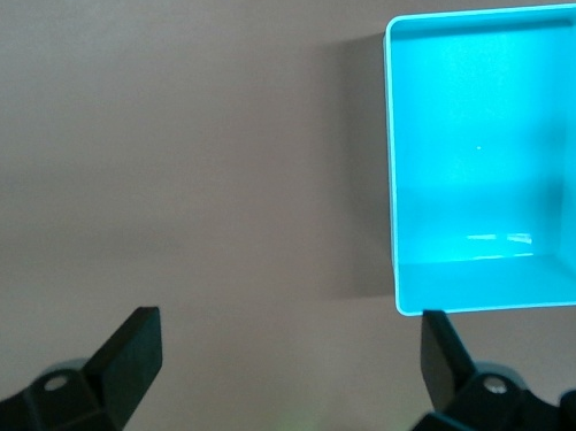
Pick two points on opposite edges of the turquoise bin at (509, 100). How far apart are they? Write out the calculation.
Real span ≈ 31.9 cm
Opposite edges: (511, 8), (522, 307)
Span in pixels = √((522 - 511)² + (307 - 8)²) = 299 px
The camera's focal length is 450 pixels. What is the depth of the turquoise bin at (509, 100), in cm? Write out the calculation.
Depth = focal length × real span / span in pixels = 450 × 31.9 / 299 = 48.0 cm
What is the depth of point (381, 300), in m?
0.59
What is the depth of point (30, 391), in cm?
10.3
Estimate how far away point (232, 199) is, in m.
0.56
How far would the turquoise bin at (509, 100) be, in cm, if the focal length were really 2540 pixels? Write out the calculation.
Depth = focal length × real span / span in pixels = 2540 × 31.9 / 299 = 271.0 cm
